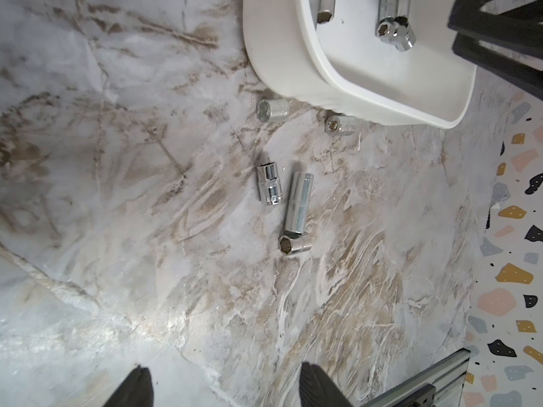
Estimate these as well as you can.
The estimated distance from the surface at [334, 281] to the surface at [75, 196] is 25.2 centimetres.
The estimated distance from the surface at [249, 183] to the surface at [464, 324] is 63.1 centimetres.
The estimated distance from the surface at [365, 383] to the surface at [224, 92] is 37.4 centimetres.
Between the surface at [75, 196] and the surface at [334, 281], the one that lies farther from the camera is the surface at [334, 281].
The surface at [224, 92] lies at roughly 19.2 centimetres from the camera.
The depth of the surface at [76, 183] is 13.4 centimetres.
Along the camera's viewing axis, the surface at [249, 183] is 21.4 centimetres out.
